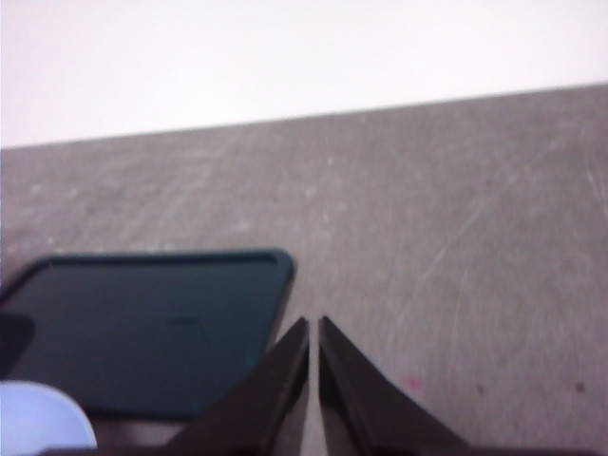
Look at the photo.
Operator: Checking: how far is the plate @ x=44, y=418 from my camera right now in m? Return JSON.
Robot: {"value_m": 0.242}
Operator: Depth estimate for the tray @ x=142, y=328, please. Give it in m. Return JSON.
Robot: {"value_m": 0.319}
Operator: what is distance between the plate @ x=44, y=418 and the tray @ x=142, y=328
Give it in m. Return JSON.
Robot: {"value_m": 0.087}
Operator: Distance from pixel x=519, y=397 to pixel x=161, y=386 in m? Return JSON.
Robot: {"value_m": 0.211}
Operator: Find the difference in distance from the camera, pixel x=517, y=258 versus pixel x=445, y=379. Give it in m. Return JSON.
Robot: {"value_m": 0.083}
